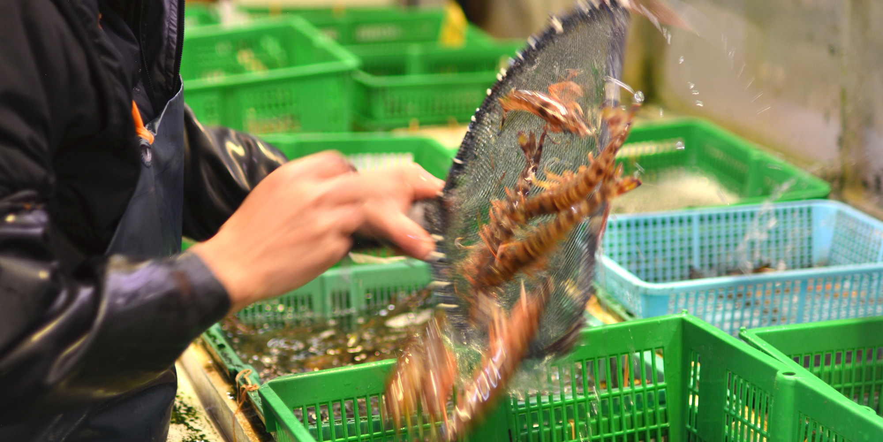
> What depth does the camera see pixel (x=567, y=98) at? Round it.
roughly 104 cm
> How far apart, point to point, are the orange-striped prawn @ (x=547, y=235) and pixel (x=567, y=98)? Round it.
roughly 14 cm
> How far away does the orange-striped prawn @ (x=547, y=235) sit from the point where this was shot? Round it.
roughly 97 cm
